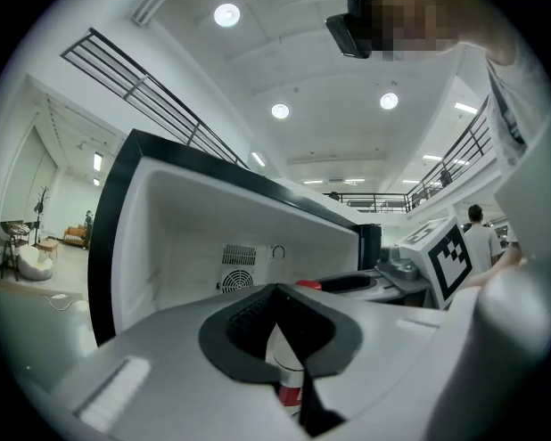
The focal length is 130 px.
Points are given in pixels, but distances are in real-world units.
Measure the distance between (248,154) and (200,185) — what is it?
522.6cm

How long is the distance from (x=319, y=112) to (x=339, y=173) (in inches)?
156.62

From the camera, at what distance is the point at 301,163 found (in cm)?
691.4

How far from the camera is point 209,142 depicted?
112.41 inches

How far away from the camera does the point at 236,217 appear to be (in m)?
0.187

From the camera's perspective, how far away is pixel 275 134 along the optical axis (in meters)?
5.279

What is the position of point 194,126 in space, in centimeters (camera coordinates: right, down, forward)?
(-180.9, -211.2, 233.6)

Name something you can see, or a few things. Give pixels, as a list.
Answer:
- open fridge (114, 226)
- red label (290, 396)

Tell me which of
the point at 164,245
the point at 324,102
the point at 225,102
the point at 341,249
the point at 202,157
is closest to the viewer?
the point at 202,157

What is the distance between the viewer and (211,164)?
0.107 m

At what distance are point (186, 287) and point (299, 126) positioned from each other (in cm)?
610.7

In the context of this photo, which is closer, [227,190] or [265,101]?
[227,190]

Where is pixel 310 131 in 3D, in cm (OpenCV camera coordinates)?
(148.3, -373.7, 487.9)

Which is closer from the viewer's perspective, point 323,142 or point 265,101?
point 265,101

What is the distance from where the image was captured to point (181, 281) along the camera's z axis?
0.780ft

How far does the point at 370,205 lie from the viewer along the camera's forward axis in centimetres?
522.5

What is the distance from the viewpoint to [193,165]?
0.319ft

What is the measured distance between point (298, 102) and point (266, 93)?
1168mm
